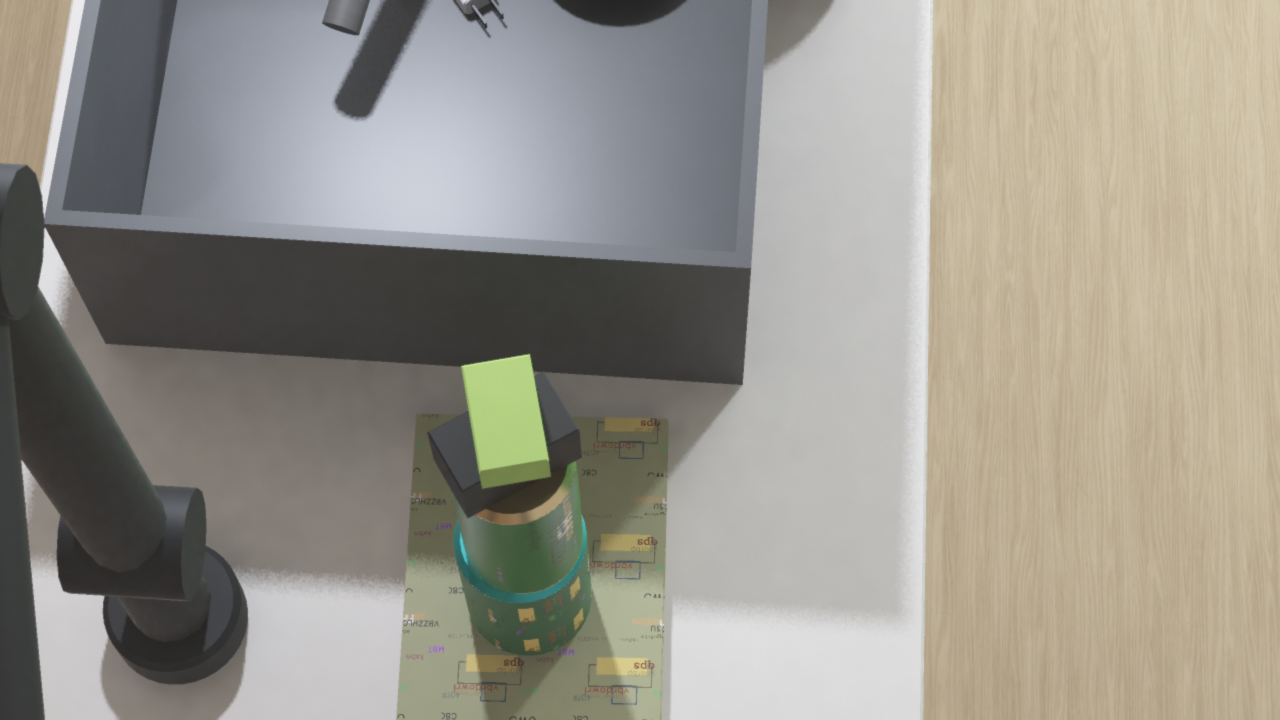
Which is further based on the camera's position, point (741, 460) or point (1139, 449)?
point (1139, 449)

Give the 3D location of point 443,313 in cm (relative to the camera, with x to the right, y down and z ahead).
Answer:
(-11.7, -2.8, 148.1)

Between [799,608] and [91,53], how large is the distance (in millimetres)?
529

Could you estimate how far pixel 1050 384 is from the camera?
2417 millimetres

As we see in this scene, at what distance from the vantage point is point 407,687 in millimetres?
1460

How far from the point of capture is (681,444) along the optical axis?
60.37 inches

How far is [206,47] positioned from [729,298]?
433mm

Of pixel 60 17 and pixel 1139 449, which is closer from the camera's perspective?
pixel 1139 449

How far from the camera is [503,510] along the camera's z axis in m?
1.256

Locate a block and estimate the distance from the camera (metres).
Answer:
(506, 421), 1.208 metres

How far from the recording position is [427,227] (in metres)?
1.590

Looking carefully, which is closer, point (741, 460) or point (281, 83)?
point (741, 460)

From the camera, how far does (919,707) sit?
1.467 metres

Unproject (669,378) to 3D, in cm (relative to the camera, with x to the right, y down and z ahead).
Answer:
(1.8, 1.1, 154.7)

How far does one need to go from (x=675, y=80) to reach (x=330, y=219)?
24.2 cm

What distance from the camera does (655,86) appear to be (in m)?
1.629

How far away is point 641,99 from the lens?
1.625 metres

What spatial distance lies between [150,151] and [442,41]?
20.3 cm
